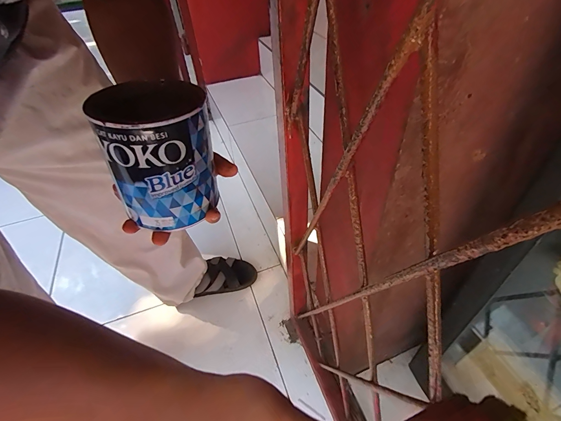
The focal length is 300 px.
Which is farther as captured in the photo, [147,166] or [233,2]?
[233,2]

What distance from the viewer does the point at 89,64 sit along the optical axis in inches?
19.53

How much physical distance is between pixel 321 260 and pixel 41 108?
47.8 cm

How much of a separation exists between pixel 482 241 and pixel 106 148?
28.5cm

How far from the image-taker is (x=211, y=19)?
1.56 metres

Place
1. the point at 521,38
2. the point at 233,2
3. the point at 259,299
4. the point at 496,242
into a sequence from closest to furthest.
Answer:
1. the point at 496,242
2. the point at 521,38
3. the point at 259,299
4. the point at 233,2

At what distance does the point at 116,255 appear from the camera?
2.336 feet

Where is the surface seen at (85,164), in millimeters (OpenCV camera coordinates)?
(-341, -81, 531)

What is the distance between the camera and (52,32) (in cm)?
43.2

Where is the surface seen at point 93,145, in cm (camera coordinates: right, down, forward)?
(-32.2, -11.2, 52.2)

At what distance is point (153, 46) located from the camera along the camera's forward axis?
1.290 feet

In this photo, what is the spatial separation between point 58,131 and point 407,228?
536 mm

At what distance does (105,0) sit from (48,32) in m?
0.14

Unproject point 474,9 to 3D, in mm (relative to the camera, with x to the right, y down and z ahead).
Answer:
(134, -138, 209)

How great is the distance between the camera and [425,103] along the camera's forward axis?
17.2cm

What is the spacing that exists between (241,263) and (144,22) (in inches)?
27.79

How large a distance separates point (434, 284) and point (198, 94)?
0.27m

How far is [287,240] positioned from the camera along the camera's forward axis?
1.877 ft

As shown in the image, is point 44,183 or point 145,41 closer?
point 145,41

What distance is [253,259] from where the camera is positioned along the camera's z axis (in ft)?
3.33

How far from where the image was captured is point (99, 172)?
0.55 meters

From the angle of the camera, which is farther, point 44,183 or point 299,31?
point 44,183

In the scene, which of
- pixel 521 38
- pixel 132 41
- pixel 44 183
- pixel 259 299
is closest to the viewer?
pixel 521 38
